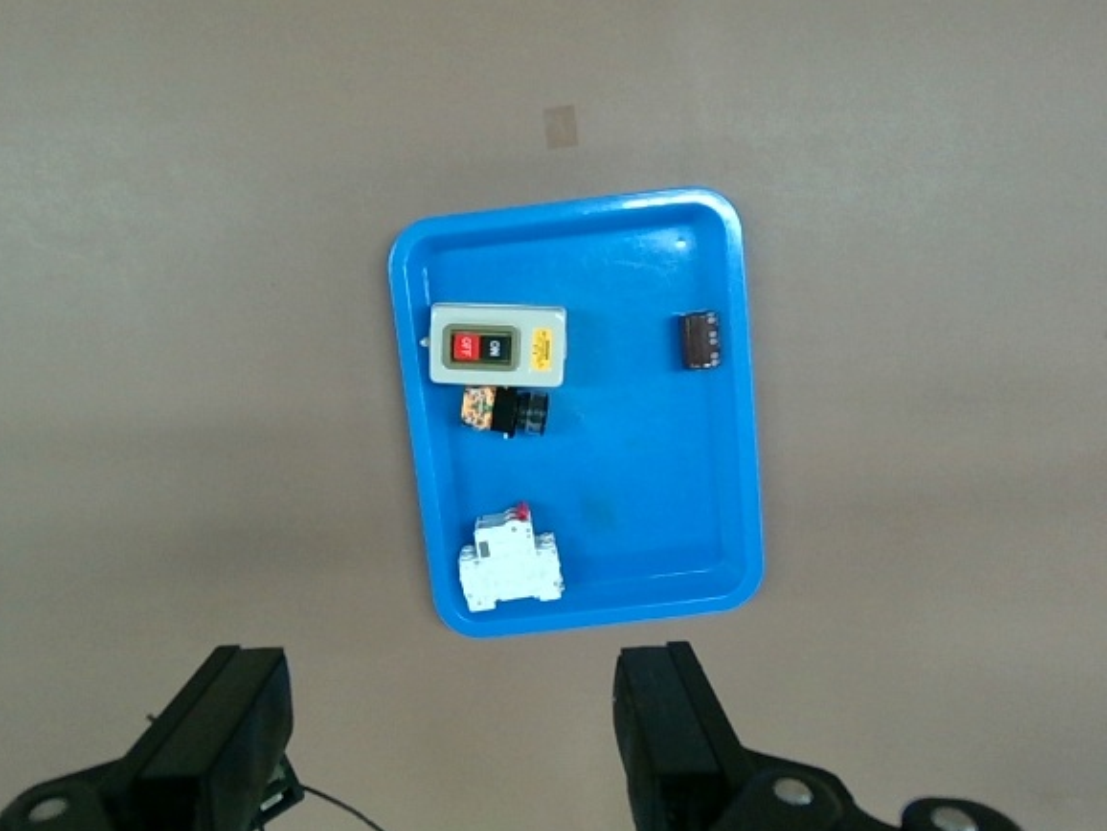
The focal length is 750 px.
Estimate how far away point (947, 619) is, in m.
0.62
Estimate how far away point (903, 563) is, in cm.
61.6
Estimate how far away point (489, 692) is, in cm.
63.6
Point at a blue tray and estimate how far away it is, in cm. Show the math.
Location: (640, 471)
Edge pixels: (559, 204), (606, 622)
Apparent span = √((606 − 559)² + (622 − 204)²) = 421 px
Actual span ≈ 32.6 cm
Distance from the camera = focal length × actual span ÷ apparent span = 750 × 32.6 ÷ 421 = 58.1 cm
